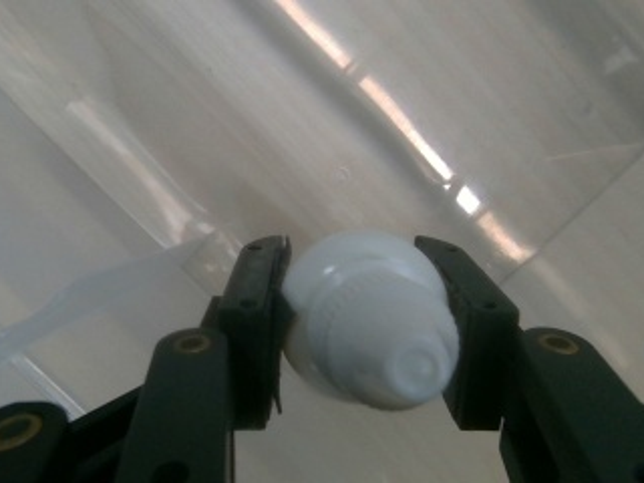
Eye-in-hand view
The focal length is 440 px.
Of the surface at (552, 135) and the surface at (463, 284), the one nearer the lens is the surface at (463, 284).
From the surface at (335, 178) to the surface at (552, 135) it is 81 mm.
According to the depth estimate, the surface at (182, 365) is 64 mm from the camera.
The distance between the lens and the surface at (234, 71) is 159 mm.
